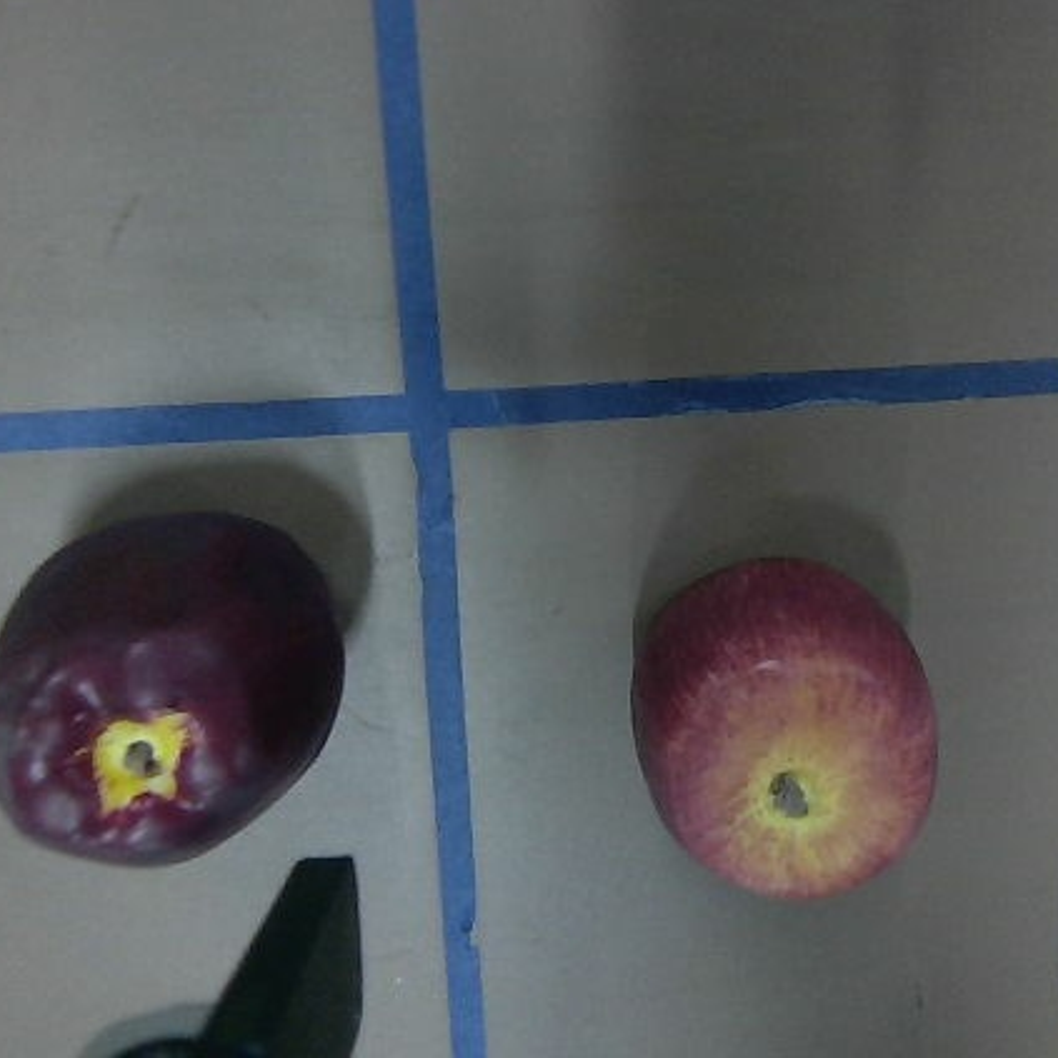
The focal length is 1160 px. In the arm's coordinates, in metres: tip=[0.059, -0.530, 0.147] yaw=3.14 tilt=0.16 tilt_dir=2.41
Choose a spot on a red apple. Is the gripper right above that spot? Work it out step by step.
Red apple: pixel (784, 714)
Going straight down, the gripper lands at: (595, 550)
Error right in the image: about 0.037 m
Error up in the image: about -0.023 m
Image right, in the arm's axes = (cos(yaw), sin(yaw)) = (cos(3.14), sin(3.14)) = (-1.000, 0.002)
Image up, in the arm's axes = (-sin(yaw), cos(yaw)) = (-0.002, -1.000)
Move = error right * image right + error up * image up = 0.037 * (-1.000, 0.002) + (-0.023) * (-0.002, -1.000) = (-0.037, 0.023) m
Goal = tip + move = (0.059, -0.530) + (-0.037, 0.023) = (0.022, -0.507) m
Distance to move = sqrt((-0.037)^2 + 0.023^2) = 0.044 m
Lined up (within 0.02 m)? 0.044 >= 0.02, so no
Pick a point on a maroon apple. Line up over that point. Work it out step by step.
Maroon apple: pixel (161, 696)
Going straight down, the gripper lands at: (595, 550)
Error right in the image: about -0.094 m
Error up in the image: about -0.003 m
Image right, in the arm's axes = (cos(yaw), sin(yaw)) = (cos(3.14), sin(3.14)) = (-1.000, 0.002)
Image up, in the arm's axes = (-sin(yaw), cos(yaw)) = (-0.002, -1.000)
Move = error right * image right + error up * image up = -0.094 * (-1.000, 0.002) + (-0.003) * (-0.002, -1.000) = (0.094, 0.003) m
Goal = tip + move = (0.059, -0.530) + (0.094, 0.003) = (0.153, -0.527) m
Distance to move = sqrt(0.094^2 + 0.003^2) = 0.094 m
Lined up before moving (within 0.02 m)? 0.094 >= 0.02, so no
